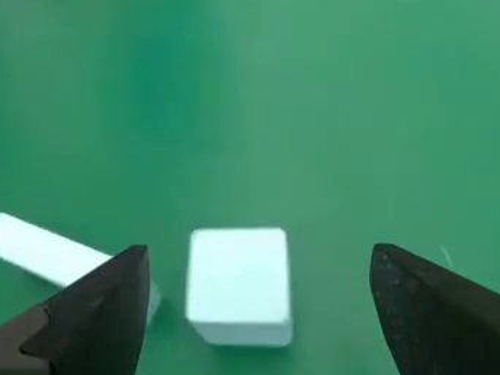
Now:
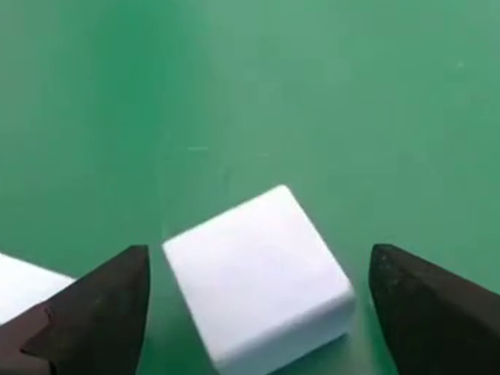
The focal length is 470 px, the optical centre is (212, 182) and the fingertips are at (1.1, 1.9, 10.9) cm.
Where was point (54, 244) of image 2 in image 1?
[105, 231]
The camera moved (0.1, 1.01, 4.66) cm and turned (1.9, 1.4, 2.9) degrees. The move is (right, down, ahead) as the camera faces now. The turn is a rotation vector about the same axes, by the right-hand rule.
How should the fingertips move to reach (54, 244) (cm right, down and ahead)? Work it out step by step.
Same point in image 1: (105, 231)
Lens distortion: small
With the camera's turn undone = (105, 231) rotated by (-1.9, -1.4, -2.9) degrees = (95, 253)
Parallax in x = 95 - 54 = 41 px
Pixels from centre = 95 - 212 = -117 px
Depth = (focal length * move right - pixels from centre * move ahead) / parallax = (470 * 0.1 - (-117) * 4.66) / 41 = (47 - (-545.22)) / 41 = 592.22 / 41 = 14.4 cm
Right of the camera = (x - centre x) * depth / focal length = (54 - 212) * 14.4 / 470 = -4.8 cm
Down from the camera = (y - centre y) * depth / focal length = (244 - 182) * 14.4 / 470 = 1.9 cm
From the fingertips = (right, down, depth) - fingertips = (-4.8, 1.9, 14.4) - (1.1, 1.9, 10.9) = (-5.9, 0.0, 3.5) cm
If I closed now, would that point be between the fingertips? no
